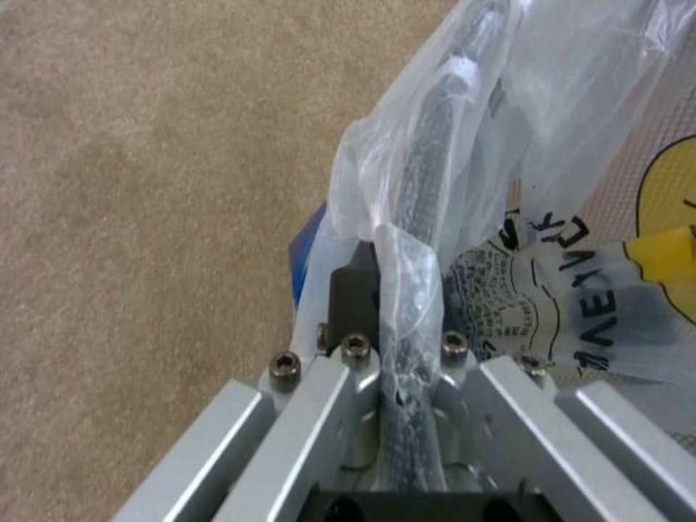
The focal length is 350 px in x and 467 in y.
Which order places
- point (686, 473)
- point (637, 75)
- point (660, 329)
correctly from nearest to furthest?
point (686, 473) → point (637, 75) → point (660, 329)

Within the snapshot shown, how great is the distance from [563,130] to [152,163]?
15.70 inches

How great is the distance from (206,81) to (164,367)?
270mm

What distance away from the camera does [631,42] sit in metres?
0.162

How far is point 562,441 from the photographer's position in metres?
0.068

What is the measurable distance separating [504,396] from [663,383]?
0.203 meters

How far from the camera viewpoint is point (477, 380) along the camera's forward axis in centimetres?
8.9

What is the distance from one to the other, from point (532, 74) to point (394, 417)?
0.138 m

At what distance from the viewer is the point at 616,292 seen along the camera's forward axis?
0.219 metres

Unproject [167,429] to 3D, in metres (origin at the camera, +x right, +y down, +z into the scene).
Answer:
(-0.164, 0.114, 0.317)

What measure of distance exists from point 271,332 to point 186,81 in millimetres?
262

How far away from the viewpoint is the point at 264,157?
0.435 m

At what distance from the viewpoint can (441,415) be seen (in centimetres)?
9.9

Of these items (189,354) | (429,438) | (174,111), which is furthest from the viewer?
(174,111)

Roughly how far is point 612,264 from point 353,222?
181 millimetres

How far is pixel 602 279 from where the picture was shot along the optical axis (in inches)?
8.78

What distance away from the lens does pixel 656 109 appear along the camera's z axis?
0.172 m

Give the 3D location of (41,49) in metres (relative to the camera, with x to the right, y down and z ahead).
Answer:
(-0.349, -0.183, 0.396)

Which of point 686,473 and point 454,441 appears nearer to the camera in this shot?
point 686,473

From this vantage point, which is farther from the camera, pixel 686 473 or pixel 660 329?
pixel 660 329

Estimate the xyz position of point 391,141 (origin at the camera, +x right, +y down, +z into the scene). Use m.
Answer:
(0.016, -0.033, 0.128)

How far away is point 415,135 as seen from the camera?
0.384ft

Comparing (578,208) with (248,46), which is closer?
(578,208)
